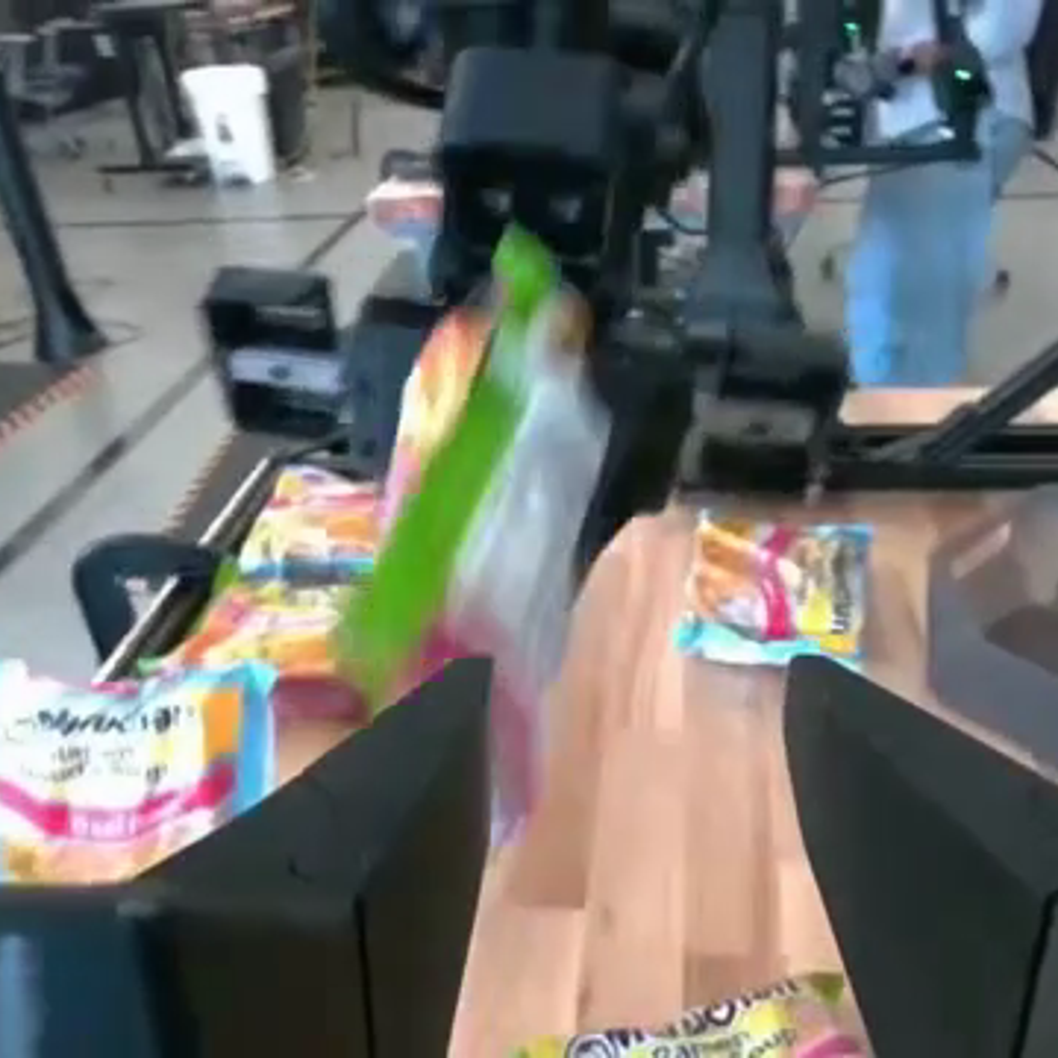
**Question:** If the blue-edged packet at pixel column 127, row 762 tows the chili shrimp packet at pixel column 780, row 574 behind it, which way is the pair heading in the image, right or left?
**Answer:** left

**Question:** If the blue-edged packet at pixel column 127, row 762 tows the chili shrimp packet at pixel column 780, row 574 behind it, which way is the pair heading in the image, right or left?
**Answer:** left

